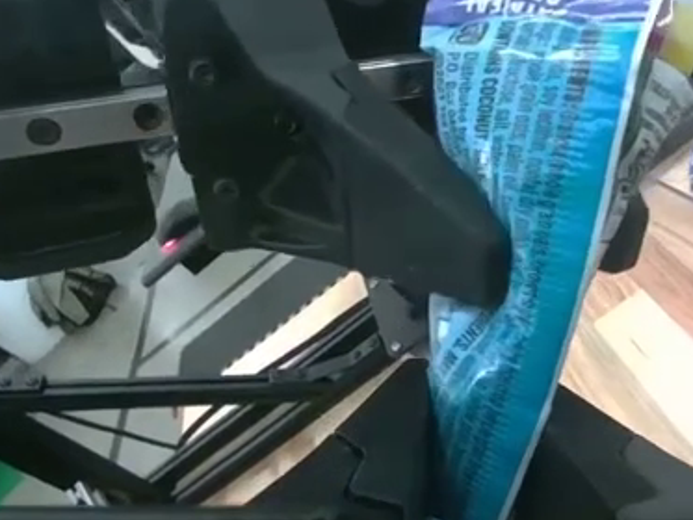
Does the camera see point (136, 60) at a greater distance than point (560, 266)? yes
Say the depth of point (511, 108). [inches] It's about 2.9 inches away.
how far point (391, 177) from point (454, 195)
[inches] Best guess: 0.5 inches.
